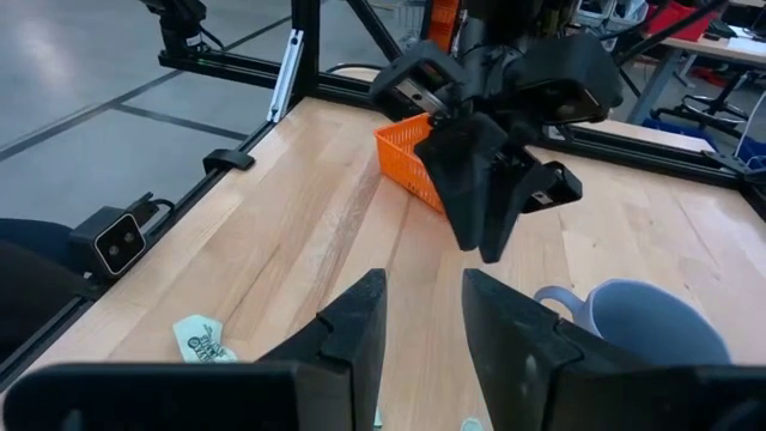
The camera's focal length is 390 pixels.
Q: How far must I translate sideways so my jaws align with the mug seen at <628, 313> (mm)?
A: right by 168 millimeters
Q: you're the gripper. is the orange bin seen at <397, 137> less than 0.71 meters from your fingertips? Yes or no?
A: yes
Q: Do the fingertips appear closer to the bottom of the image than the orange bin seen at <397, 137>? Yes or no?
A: yes
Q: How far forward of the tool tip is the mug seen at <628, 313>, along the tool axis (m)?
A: 0.145 meters
